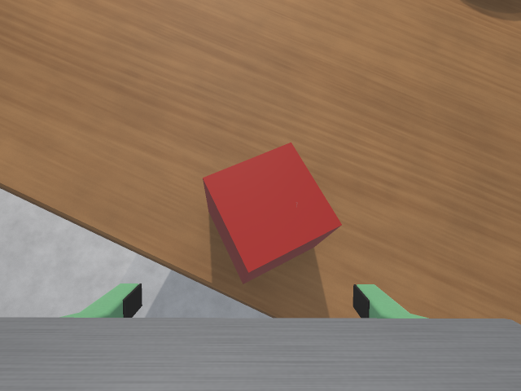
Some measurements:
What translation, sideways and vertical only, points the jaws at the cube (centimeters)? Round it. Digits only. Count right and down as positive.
(+1, -3)
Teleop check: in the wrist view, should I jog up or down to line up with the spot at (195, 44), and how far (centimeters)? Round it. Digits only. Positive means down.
-18
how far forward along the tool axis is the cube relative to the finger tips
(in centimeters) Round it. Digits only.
5
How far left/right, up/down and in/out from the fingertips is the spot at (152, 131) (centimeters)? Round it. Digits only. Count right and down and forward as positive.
(-8, -9, +13)
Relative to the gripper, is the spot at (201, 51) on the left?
Yes.
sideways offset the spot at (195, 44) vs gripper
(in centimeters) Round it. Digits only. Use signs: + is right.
-6
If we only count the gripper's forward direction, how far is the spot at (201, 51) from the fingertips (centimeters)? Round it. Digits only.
18
